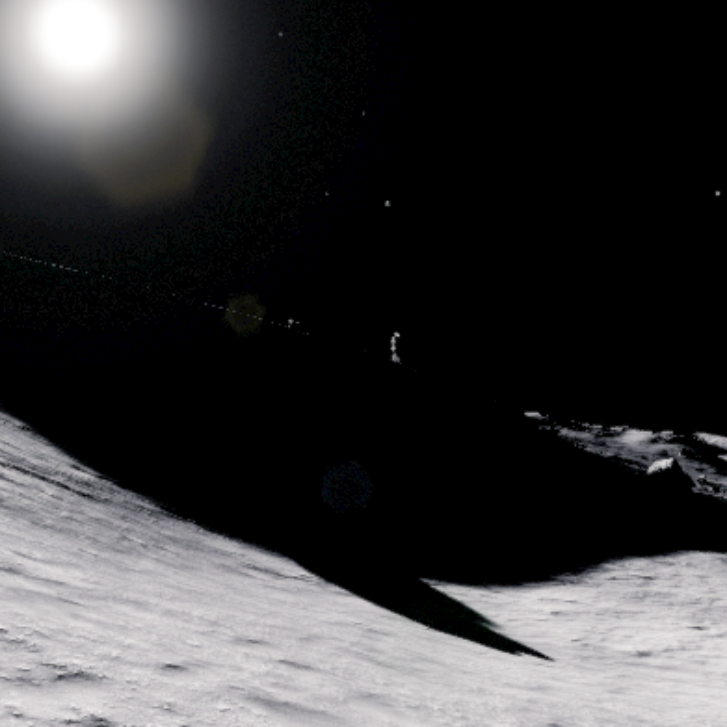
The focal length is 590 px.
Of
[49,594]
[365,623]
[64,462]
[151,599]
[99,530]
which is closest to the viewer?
[49,594]

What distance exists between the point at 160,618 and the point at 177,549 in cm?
795

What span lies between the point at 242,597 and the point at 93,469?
14081 millimetres

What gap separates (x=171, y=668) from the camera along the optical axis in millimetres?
6402

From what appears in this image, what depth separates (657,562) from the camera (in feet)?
113

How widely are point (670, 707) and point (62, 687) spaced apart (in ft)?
39.6

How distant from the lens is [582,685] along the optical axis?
12736 mm

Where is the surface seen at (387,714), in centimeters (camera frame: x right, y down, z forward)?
(26, 440, 730)

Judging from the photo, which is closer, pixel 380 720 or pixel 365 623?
pixel 380 720

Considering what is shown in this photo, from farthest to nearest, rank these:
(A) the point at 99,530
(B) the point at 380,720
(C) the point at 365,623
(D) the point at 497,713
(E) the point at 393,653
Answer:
(A) the point at 99,530, (C) the point at 365,623, (E) the point at 393,653, (D) the point at 497,713, (B) the point at 380,720

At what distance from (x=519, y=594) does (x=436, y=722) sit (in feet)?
59.8

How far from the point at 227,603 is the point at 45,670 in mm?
6518

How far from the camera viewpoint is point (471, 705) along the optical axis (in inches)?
355

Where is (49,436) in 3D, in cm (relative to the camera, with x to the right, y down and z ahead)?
(-1462, 345, 2575)

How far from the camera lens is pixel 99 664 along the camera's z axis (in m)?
5.79

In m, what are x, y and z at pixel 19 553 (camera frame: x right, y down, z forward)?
(-6.19, 3.44, 9.81)

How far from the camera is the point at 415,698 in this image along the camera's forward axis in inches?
338

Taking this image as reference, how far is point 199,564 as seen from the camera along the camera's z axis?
15.2 metres

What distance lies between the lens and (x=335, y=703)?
706 centimetres

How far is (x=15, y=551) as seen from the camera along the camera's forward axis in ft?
32.3

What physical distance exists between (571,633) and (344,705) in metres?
14.4

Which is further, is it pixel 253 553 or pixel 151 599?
pixel 253 553
